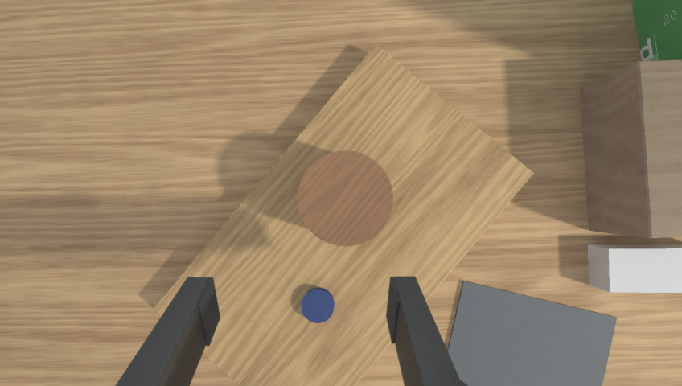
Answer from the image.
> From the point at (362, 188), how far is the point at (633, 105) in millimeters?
Approximately 154mm
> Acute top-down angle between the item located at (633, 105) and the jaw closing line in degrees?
Approximately 87°
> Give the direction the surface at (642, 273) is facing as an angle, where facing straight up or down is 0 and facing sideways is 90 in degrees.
Approximately 0°
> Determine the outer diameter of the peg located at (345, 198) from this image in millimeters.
Approximately 50mm
